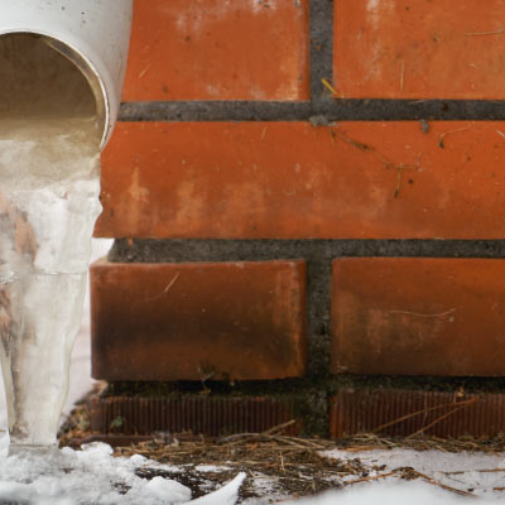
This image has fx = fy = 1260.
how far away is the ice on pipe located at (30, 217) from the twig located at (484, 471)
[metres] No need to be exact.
~0.27 m
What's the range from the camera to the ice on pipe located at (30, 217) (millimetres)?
Around 674 mm.
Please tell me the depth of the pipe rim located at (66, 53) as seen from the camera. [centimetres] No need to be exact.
65 cm or so.
